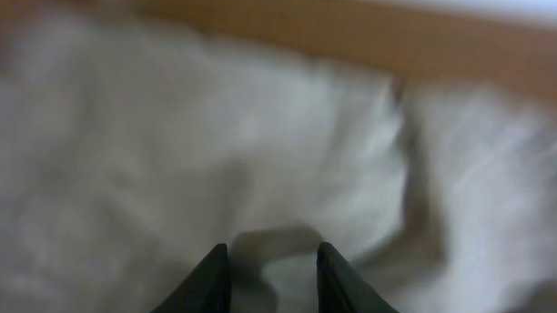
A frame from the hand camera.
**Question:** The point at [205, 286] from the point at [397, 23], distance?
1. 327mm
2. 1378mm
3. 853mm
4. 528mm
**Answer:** 1. 327mm

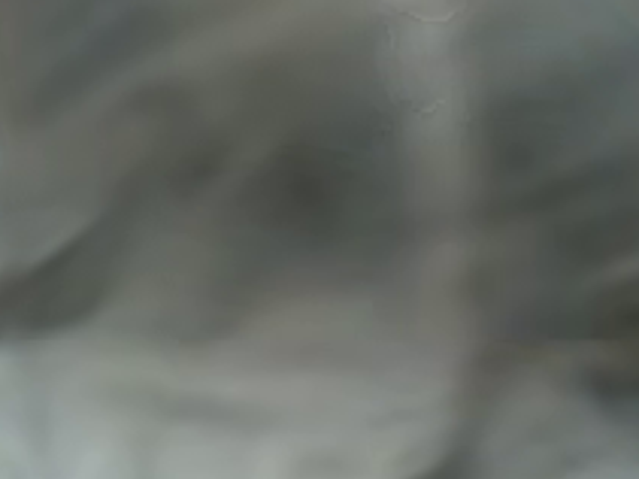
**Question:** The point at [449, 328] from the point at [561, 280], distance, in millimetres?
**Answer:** 21mm

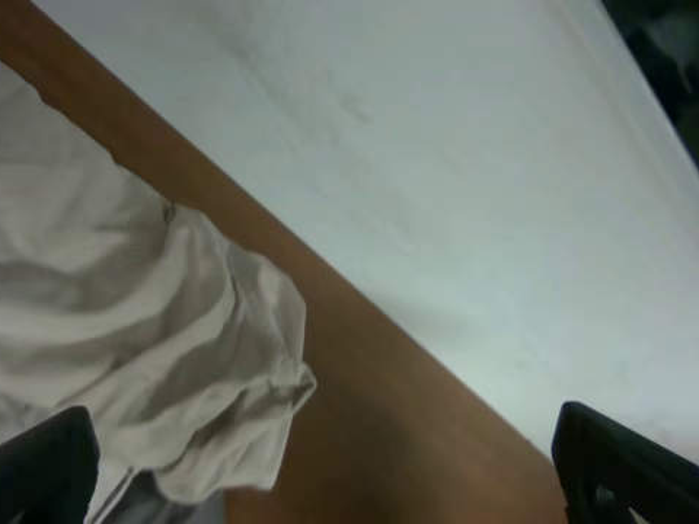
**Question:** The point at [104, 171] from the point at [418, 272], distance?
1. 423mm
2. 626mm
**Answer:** 1. 423mm

